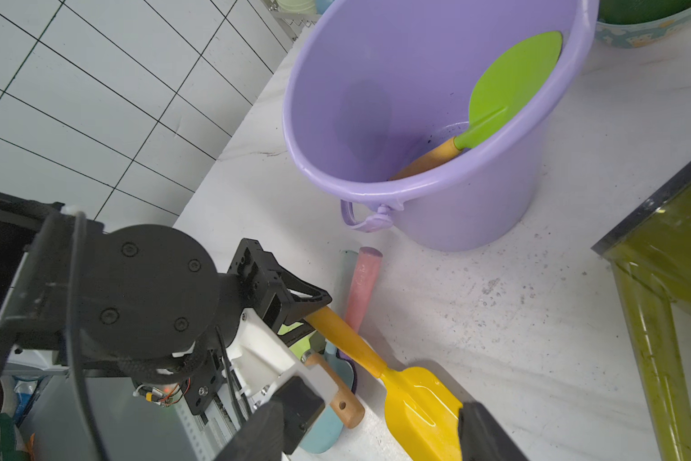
**Suppose a fan blew on the green shovel located at 513,77 from the side that faces away from the centre of the picture. Which way would it get pushed, right or left?
1. right 2. left**
2

**In the camera image, which one lacks the other on its left side: the handle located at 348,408 or the green shovel located at 513,77?
1. the green shovel 2. the handle**
2

